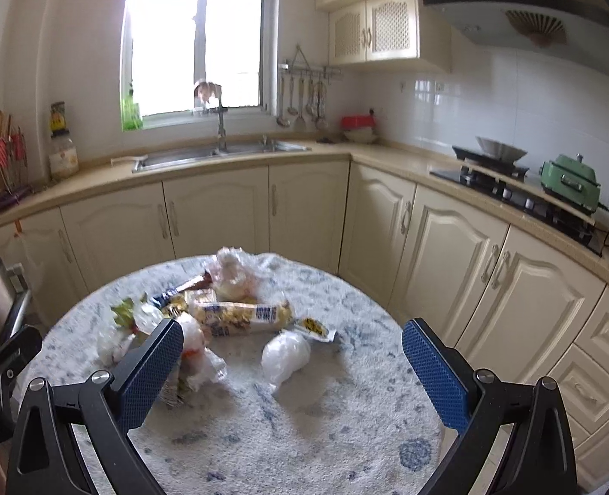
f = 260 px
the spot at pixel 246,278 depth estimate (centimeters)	36
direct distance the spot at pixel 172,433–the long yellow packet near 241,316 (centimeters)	17
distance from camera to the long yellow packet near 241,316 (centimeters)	31
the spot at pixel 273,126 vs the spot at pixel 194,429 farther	spot at pixel 273,126
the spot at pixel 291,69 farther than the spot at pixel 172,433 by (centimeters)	113
